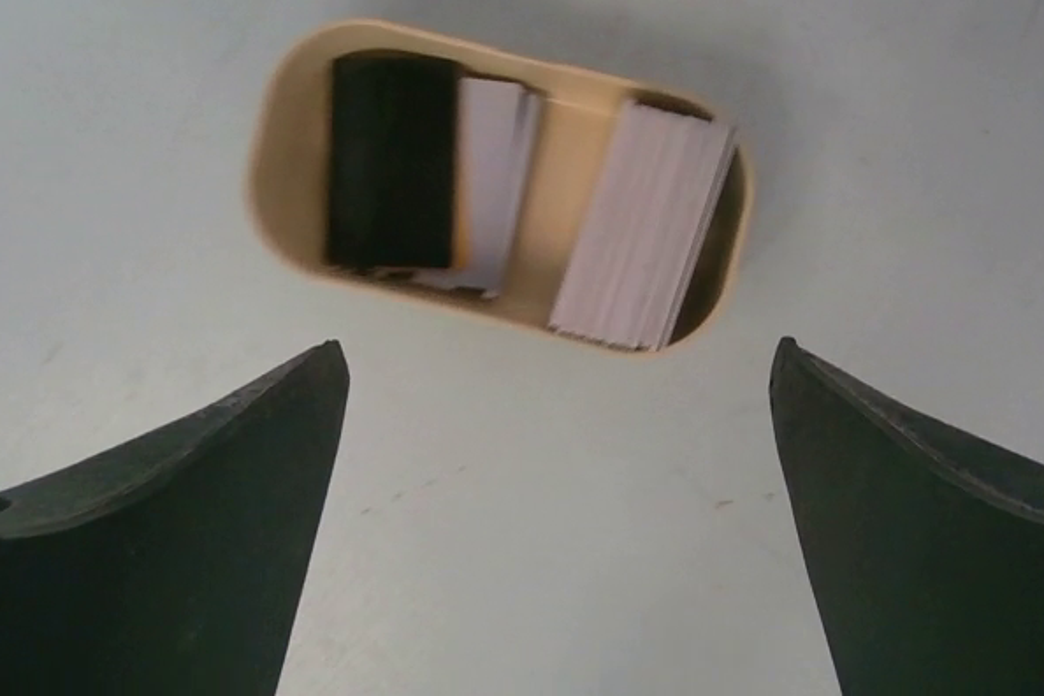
If a plate must go to the left of both the credit cards seen at <642, 225> and the black card seen at <389, 159> in the image, which one must it go beside, the credit cards seen at <642, 225> or the black card seen at <389, 159>?
the black card
If the camera image is displayed rotated a half-turn, which side, right or left, would the credit cards seen at <642, 225> be on relative to the black card seen at <389, 159>?
left
